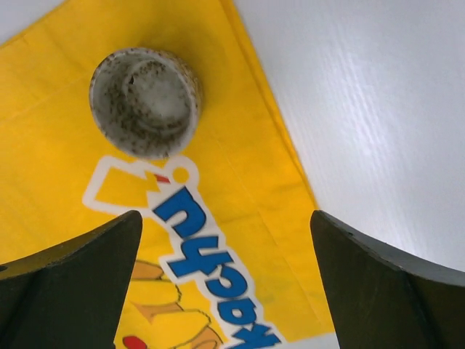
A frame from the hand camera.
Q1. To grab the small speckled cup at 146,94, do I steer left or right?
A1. left

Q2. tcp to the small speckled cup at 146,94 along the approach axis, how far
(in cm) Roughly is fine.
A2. ~10cm

